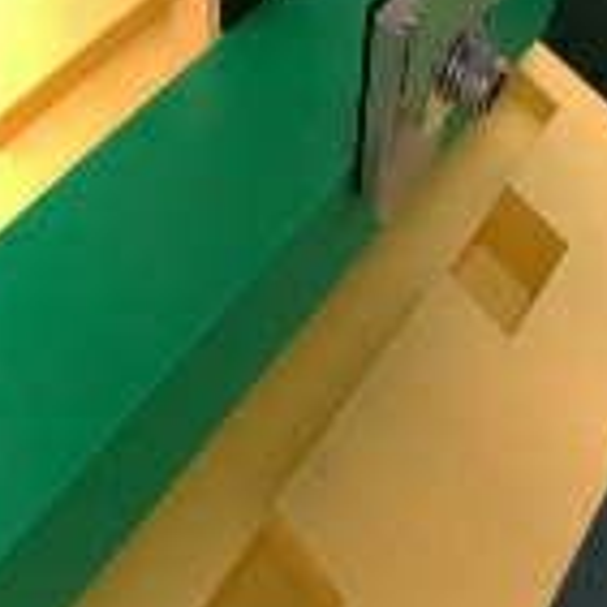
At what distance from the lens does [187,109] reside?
0.132 metres

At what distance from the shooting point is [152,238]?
4.69 inches

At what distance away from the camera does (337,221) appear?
0.137 meters

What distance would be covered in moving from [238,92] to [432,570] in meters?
0.093

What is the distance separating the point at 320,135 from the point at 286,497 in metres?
0.067

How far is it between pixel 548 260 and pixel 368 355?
0.063 m

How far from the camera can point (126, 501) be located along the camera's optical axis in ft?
0.395

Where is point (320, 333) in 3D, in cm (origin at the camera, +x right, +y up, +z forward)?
(0.5, -0.6, 18.9)

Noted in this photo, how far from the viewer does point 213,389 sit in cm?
12.7

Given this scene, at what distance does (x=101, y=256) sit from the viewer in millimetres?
116

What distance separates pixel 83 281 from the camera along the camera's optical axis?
11.4cm

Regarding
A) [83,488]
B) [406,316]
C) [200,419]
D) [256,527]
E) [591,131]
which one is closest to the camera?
[83,488]

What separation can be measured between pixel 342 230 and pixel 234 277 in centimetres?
3.2

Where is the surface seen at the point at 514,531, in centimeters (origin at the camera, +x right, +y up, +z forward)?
(5.1, -4.1, 16.6)

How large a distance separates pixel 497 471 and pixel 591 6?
0.173 metres

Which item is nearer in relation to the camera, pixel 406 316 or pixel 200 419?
pixel 200 419

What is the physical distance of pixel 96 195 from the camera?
0.398 feet

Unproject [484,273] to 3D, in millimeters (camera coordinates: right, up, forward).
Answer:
(59, 8, 221)

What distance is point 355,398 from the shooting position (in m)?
0.173

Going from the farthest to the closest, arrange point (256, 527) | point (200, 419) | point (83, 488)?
point (256, 527) → point (200, 419) → point (83, 488)

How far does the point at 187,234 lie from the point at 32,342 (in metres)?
0.030

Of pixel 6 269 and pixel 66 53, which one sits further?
pixel 66 53

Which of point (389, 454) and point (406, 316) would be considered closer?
point (389, 454)
